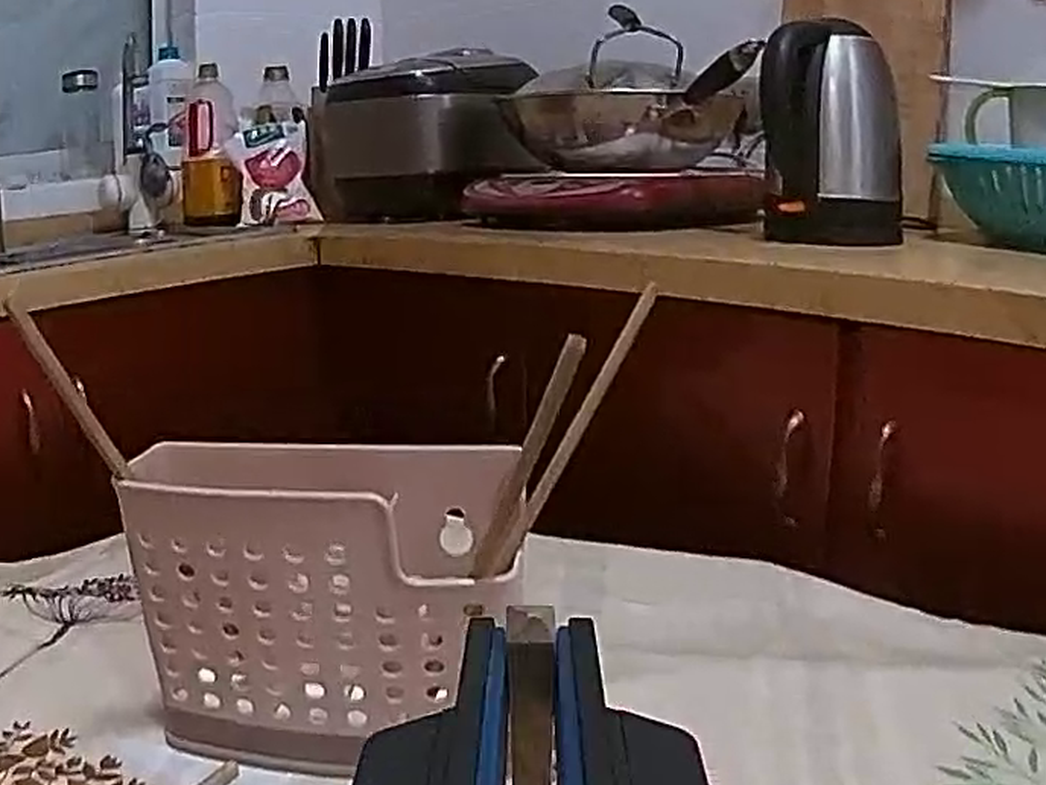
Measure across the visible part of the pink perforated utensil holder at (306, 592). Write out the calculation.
Physical span ~ 15.6 cm
Opposite edges: (316, 770), (319, 446)
Span in the image = sqrt((319 - 316)**2 + (770 - 446)**2) = 324 px
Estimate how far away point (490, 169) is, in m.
1.27
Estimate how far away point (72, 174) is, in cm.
151.5
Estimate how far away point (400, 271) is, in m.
1.09
